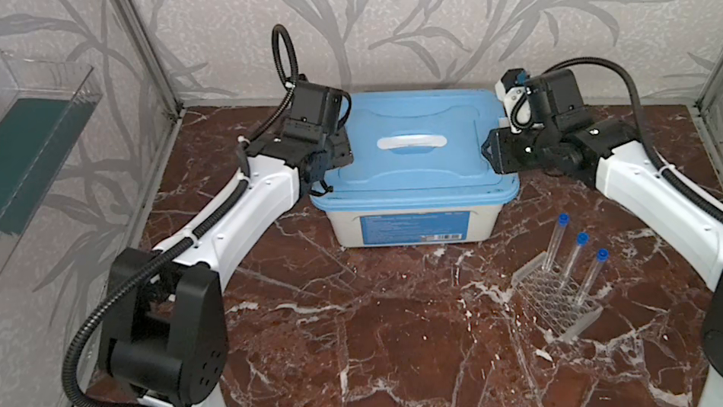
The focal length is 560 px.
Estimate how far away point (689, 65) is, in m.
1.21
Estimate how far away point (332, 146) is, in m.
0.83
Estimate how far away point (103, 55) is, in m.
1.03
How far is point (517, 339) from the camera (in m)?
0.90
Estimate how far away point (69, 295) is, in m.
0.92
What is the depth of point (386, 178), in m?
0.89
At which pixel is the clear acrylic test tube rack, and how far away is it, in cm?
(562, 310), 90.7 cm
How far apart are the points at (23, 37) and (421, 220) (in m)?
0.66
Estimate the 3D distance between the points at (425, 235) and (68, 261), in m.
0.59
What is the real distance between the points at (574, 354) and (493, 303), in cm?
14.7
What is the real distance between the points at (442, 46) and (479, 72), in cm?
11.0
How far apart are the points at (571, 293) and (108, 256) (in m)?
0.84
